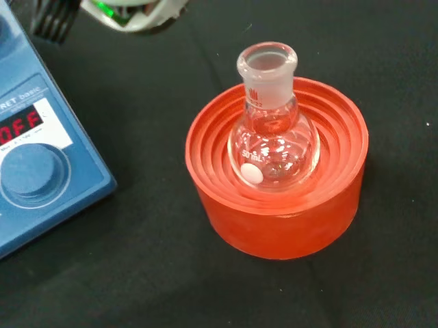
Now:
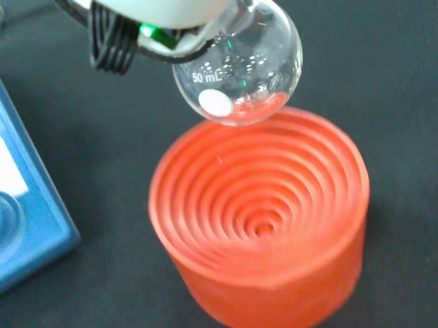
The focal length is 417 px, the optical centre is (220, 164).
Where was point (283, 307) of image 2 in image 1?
[295, 235]
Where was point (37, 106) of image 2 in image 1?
[62, 70]
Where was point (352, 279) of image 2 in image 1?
[349, 216]
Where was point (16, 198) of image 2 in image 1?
[63, 151]
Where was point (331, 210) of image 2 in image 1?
[335, 159]
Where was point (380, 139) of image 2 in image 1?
[376, 102]
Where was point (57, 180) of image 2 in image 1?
[89, 136]
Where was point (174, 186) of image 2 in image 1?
[203, 140]
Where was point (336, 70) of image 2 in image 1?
[339, 39]
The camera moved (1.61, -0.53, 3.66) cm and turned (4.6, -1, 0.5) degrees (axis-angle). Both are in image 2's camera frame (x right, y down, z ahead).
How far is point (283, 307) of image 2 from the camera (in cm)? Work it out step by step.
In image 1: (295, 235)
Lens distortion: small
With the camera's turn undone = (295, 235) rotated by (-4.6, 1, -0.5) degrees = (305, 270)
Parallax in y = 270 - 307 = -37 px
Pixels from centre = 270 - 164 = 106 px
Depth = (focal length * move down - pixels from centre * move ahead) / parallax = (417 * (-0.53) - 106 * 3.66) / (-37) = (-221.01 - 387.96) / (-37) = -608.97 / (-37) = 16.5 cm
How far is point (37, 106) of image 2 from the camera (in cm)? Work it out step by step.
In image 1: (62, 70)
Lens distortion: small
With the camera's turn undone = (62, 70) rotated by (-4.6, 1, -0.5) degrees = (72, 106)
Parallax in x = 72 - 37 = 35 px
Pixels from centre = 72 - 220 = -148 px
Depth = (focal length * move right - pixels from centre * move ahead) / parallax = (417 * 1.61 - (-148) * 3.66) / 35 = (671.37 - (-541.68)) / 35 = 1213.05 / 35 = 34.7 cm
